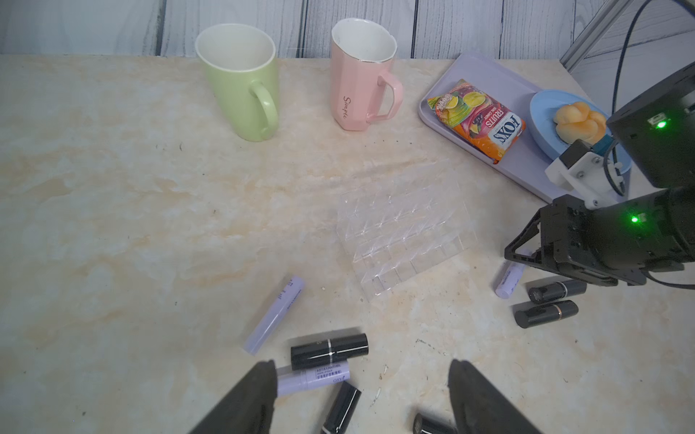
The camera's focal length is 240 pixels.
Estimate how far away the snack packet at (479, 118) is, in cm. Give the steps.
True size: about 12.6 cm
Edge pixels: (447, 93), (511, 144)
Size in the image = sqrt((511 - 447)^2 + (144 - 93)^2) = 82 px
Depth = focal length * true size / size in the image = 240 * 12.6 / 82 = 36.9 cm
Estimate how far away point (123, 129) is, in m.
0.307
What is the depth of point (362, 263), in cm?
28.8
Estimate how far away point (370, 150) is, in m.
0.367
